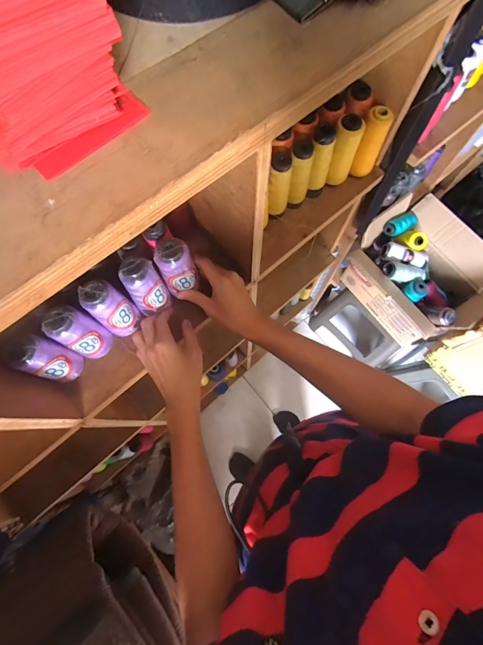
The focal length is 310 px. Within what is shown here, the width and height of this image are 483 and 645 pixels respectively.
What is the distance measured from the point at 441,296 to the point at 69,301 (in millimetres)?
899

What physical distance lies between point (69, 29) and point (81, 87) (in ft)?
0.097

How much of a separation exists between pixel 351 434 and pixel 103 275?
41.9cm

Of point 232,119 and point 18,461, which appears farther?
point 18,461

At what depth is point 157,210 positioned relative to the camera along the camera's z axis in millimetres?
233

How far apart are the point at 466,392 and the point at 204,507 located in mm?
862

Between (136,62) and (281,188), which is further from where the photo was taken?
(281,188)

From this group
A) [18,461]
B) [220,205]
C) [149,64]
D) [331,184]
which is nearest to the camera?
[149,64]

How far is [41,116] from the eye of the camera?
0.198 meters

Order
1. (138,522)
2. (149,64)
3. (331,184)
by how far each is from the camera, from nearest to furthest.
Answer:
(149,64) → (331,184) → (138,522)

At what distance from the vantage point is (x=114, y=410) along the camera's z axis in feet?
3.000

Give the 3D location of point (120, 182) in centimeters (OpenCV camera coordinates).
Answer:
(-8.6, -10.0, 22.3)

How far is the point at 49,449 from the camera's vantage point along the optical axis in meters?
0.448

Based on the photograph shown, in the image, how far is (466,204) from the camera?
1.391 metres

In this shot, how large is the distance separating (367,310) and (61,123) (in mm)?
985

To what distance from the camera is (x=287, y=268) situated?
0.836m

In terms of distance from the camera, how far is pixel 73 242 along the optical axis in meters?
0.208

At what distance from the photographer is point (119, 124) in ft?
0.779

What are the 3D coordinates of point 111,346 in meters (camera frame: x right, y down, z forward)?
(-0.197, 0.037, 0.473)

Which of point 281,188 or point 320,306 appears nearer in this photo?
point 281,188

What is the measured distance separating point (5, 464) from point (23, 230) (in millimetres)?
376

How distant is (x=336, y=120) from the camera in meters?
0.468

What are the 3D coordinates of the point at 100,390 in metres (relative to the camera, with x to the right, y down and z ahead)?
(-0.209, 0.100, 0.462)
